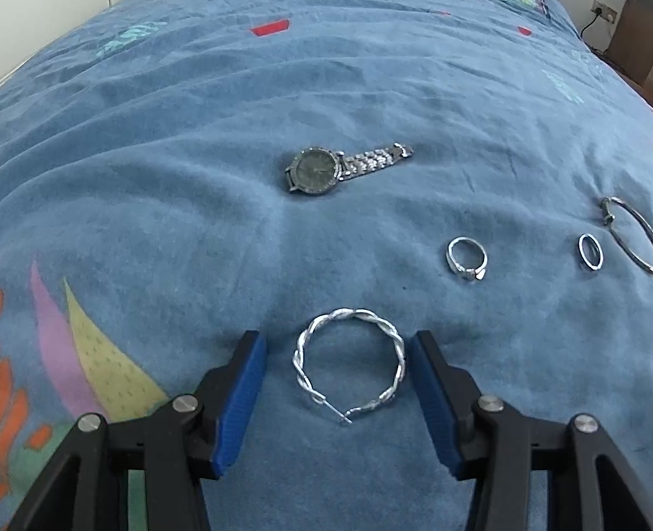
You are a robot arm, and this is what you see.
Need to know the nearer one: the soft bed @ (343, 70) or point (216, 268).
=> point (216, 268)
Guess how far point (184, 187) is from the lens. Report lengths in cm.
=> Estimated at 14.4 centimetres.
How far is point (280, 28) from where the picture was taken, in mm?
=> About 269 millimetres from the camera.
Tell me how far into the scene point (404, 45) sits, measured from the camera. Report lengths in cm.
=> It's 26.6 centimetres away.
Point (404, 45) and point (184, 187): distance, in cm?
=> Around 25.1 centimetres, point to point.
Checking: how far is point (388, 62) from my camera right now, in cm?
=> Roughly 23.1 centimetres.
